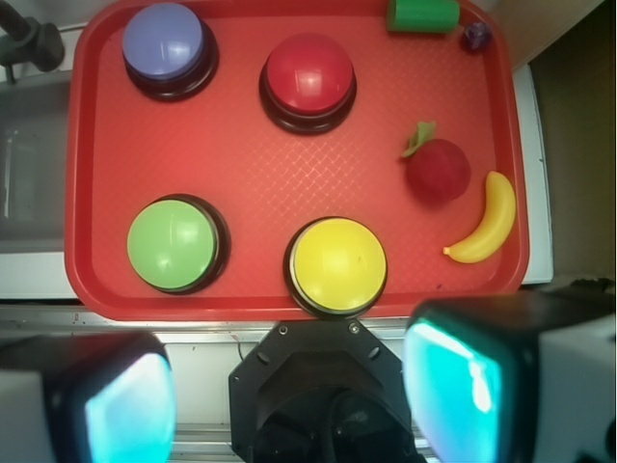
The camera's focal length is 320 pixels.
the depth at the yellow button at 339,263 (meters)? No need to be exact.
It's about 0.24 m away.
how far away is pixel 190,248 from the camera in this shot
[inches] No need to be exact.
Depth: 10 in.
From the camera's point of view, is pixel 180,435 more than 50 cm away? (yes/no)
no
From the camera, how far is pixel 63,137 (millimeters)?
290 mm from the camera.
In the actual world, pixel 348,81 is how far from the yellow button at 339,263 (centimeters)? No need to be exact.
I get 15 cm.
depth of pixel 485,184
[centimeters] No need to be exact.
Looks like 29 cm.
